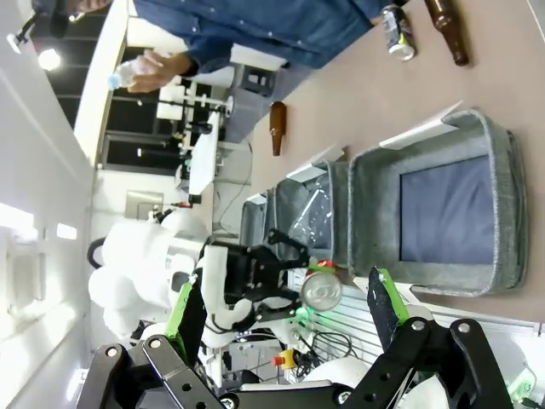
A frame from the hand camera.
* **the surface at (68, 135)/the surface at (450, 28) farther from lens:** the surface at (68, 135)
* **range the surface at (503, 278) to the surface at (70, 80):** 266.7 inches
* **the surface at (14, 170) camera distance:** 79.2 inches
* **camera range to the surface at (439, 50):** 17.4 inches
